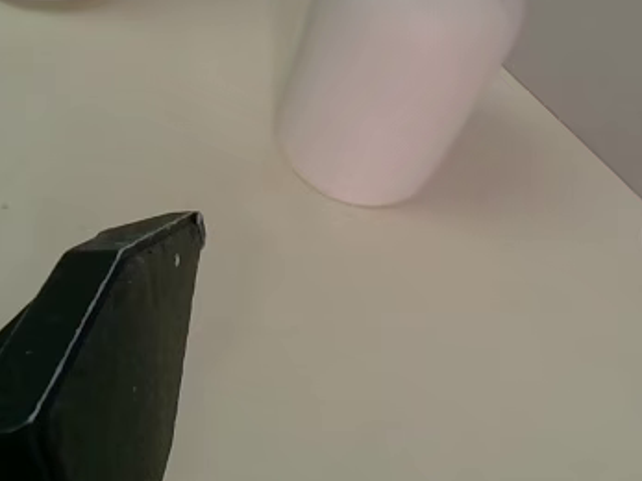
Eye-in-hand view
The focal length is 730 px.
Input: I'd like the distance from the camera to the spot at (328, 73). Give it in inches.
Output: 10.9 in
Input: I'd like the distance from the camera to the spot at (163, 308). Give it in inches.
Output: 3.5 in
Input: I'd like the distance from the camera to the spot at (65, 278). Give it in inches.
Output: 2.9 in
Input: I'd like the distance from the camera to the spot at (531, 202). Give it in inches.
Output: 13.9 in
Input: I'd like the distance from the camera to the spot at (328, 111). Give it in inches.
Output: 11.3 in
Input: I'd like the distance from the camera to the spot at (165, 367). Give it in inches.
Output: 3.5 in
